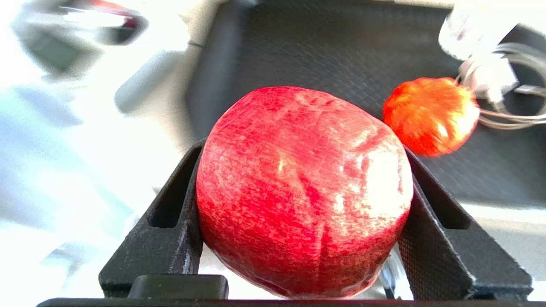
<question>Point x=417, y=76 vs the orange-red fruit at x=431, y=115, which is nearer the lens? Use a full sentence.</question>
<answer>In the depth comparison of point x=417, y=76 and the orange-red fruit at x=431, y=115, the closer one is the orange-red fruit at x=431, y=115.</answer>
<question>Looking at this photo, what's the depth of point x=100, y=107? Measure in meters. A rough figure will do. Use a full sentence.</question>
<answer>Seen from the camera, point x=100, y=107 lies at a depth of 0.31m.</answer>
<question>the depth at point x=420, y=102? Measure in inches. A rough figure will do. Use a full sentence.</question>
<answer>The distance from the camera to point x=420, y=102 is 10in.</answer>
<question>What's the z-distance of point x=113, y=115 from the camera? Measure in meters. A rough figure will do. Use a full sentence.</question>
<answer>From the viewpoint of this photo, point x=113, y=115 is 0.33m away.</answer>
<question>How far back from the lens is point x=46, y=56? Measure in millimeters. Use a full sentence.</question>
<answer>The z-distance from the camera to point x=46, y=56 is 321mm.</answer>
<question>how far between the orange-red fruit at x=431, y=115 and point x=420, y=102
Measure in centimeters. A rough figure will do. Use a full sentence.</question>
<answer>Point x=420, y=102 lies at a distance from the orange-red fruit at x=431, y=115 of about 2cm.</answer>
